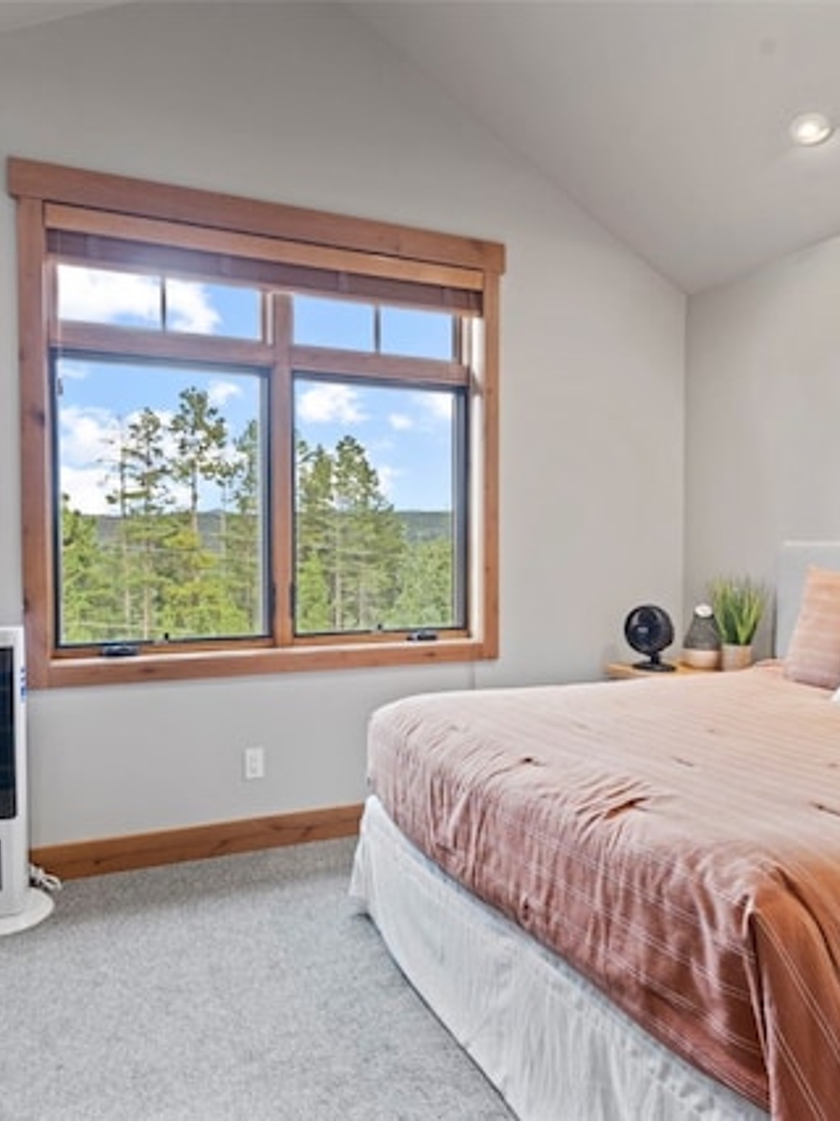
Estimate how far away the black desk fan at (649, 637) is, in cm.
347.9
